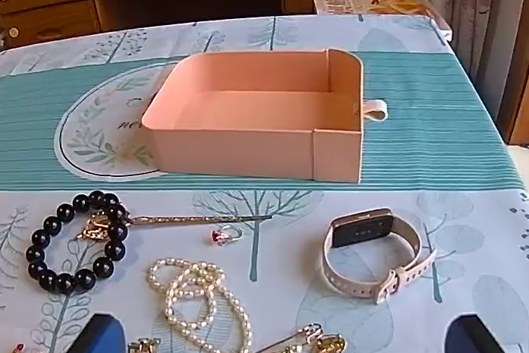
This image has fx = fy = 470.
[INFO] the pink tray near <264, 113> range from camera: 0.436 m.
